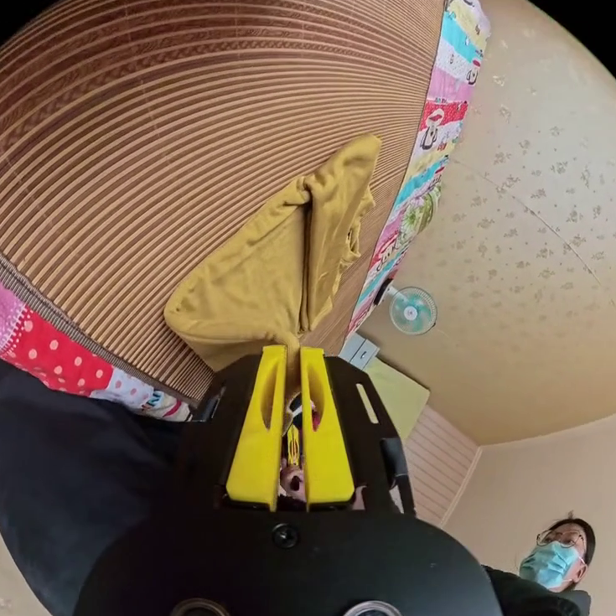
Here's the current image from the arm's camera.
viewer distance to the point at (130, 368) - 0.22 m
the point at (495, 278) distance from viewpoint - 1.35 m
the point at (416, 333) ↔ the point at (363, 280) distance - 0.91 m
